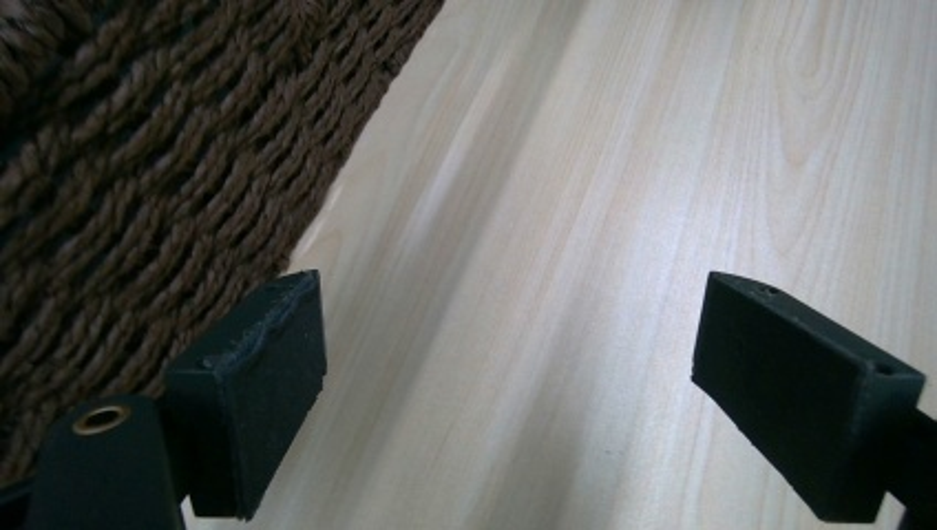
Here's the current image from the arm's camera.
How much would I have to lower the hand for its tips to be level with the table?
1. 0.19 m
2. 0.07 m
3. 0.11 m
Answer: 2
